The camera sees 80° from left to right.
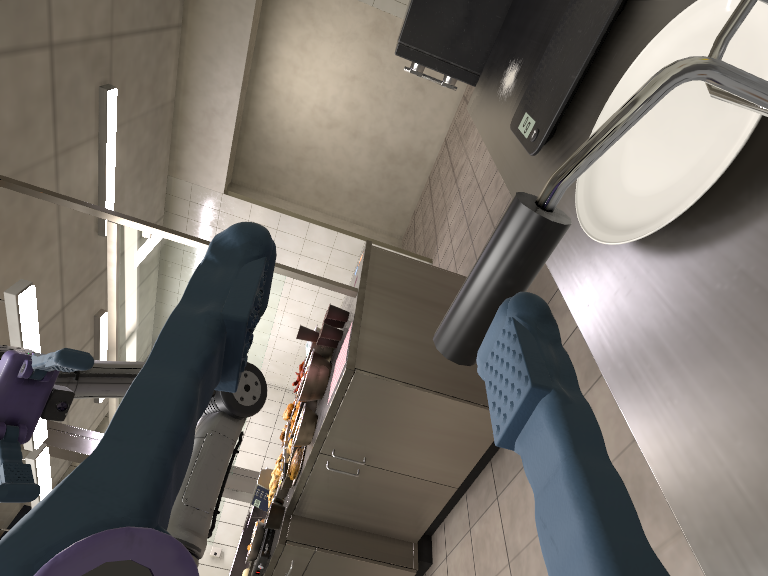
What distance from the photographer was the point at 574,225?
0.473 m

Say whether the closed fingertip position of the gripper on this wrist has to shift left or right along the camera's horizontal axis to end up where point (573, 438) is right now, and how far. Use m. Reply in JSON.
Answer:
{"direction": "right", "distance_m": 0.039}

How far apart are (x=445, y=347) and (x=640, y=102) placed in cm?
10.7

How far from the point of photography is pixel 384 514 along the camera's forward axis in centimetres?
252.8

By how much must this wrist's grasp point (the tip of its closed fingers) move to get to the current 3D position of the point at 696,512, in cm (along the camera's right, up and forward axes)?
(17.2, -11.9, 11.6)

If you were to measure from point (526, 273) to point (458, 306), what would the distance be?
1.18 inches

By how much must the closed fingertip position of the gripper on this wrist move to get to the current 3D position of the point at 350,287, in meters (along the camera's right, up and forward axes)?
(-0.179, 0.007, 2.314)

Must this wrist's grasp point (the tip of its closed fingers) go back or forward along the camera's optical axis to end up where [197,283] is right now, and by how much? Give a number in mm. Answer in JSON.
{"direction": "back", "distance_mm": 33}

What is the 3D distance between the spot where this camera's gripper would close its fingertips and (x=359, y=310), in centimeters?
217.0

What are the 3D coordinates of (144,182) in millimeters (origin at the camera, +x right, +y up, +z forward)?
(-2100, 925, 4015)

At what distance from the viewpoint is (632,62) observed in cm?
46.2

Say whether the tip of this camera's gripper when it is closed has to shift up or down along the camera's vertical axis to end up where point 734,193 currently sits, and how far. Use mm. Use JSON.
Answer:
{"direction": "up", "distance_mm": 65}

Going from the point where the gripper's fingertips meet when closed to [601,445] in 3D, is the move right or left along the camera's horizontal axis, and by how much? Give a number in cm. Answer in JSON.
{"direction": "right", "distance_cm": 4.5}

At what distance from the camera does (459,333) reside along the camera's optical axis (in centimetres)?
18.1

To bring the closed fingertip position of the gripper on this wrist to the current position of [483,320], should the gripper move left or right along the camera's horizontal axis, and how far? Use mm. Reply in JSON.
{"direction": "right", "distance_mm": 38}

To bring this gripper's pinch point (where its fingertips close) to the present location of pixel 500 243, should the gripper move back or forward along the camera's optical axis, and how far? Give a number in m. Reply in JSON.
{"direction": "forward", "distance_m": 0.026}

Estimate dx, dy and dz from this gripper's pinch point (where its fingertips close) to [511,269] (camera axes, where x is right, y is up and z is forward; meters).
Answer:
(0.045, 0.011, 0.027)

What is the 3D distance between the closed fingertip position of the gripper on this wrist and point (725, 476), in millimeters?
230

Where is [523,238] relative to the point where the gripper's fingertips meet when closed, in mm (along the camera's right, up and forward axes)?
(48, 21, 21)
